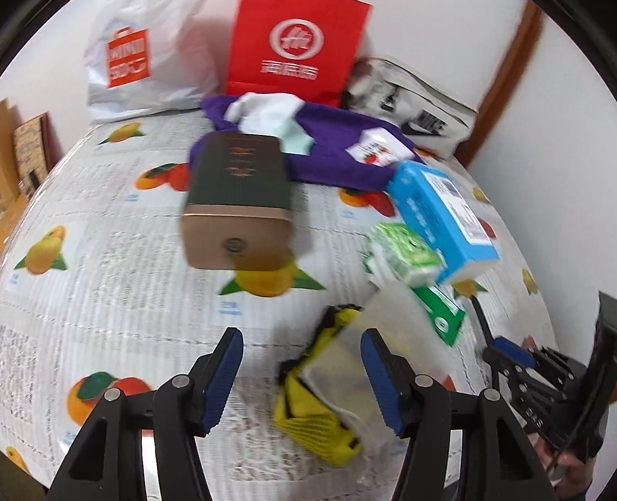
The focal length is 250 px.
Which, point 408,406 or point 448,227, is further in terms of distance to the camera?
point 448,227

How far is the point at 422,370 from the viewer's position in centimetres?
15.1

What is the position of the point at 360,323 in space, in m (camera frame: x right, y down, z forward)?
(0.035, 0.049, 0.158)

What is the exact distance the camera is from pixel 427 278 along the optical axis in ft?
0.743

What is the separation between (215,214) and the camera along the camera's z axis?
14.9cm

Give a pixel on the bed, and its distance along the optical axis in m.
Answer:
(105, 239), 0.176 m

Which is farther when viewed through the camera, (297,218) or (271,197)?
(297,218)

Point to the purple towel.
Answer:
(334, 160)

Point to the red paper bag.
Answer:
(298,43)

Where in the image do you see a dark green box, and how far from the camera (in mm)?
(238, 192), 165 mm

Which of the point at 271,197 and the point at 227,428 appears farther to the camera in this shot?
the point at 271,197

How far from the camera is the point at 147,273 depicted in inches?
6.73

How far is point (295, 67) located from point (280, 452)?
0.528 m

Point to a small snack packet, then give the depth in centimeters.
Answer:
(376, 150), 35.5 centimeters

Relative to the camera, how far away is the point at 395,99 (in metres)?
0.425

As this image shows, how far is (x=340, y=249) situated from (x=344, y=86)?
36.7 cm

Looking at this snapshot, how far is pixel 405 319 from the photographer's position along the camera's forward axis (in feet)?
0.552

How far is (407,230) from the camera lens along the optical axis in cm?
25.0

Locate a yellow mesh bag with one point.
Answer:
(314, 403)

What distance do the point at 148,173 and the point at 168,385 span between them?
10.52 inches

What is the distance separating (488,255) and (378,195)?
16.4 centimetres

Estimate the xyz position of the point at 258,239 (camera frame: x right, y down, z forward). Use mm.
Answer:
(-35, -8, 174)

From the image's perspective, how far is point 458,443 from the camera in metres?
0.141
